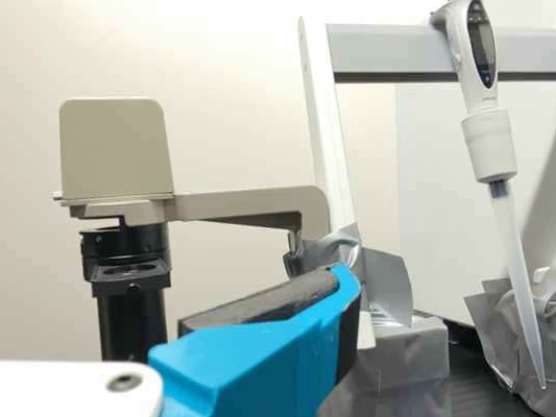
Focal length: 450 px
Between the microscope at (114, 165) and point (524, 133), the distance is 46.3 centimeters.
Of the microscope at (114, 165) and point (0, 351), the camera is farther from point (0, 351).
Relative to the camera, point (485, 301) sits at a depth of 53.7 centimeters.
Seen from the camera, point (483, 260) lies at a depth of 58.8 centimeters.
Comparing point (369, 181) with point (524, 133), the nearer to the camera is point (524, 133).
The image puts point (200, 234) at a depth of 117.5 centimeters.
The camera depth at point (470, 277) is 60.8 centimeters.
